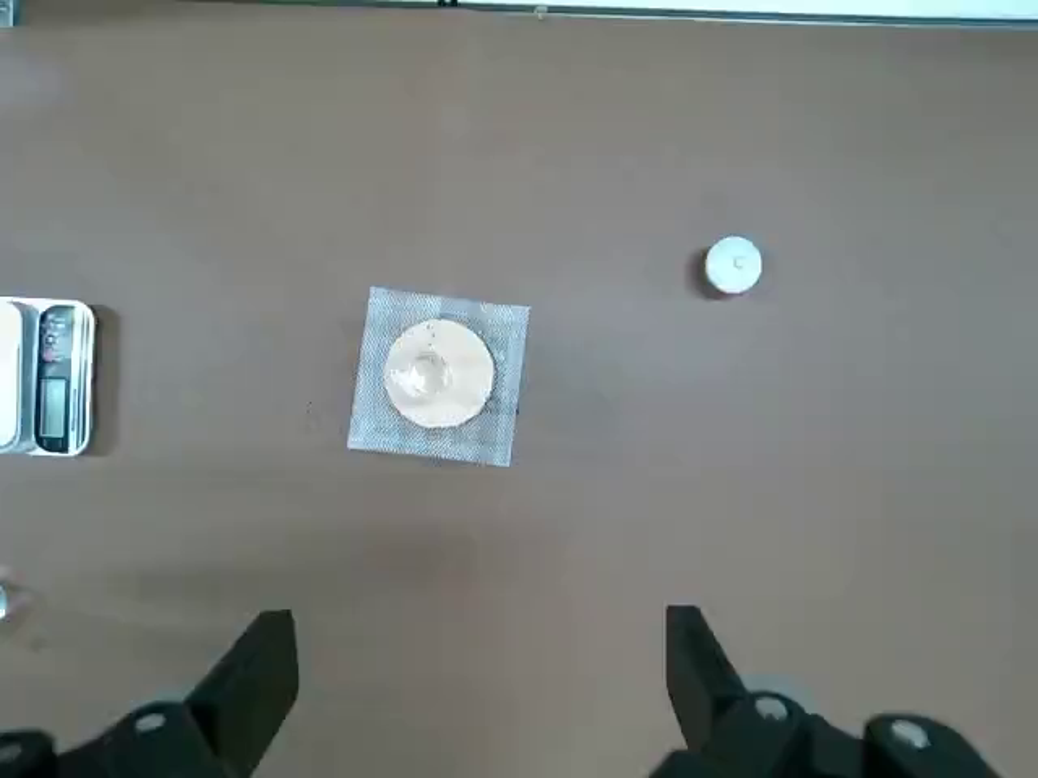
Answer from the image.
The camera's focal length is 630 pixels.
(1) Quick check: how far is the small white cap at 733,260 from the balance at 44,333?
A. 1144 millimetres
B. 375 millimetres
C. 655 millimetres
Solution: C
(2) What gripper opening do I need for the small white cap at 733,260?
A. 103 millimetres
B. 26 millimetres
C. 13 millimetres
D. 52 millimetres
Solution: D
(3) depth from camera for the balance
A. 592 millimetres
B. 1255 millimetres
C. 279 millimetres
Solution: A
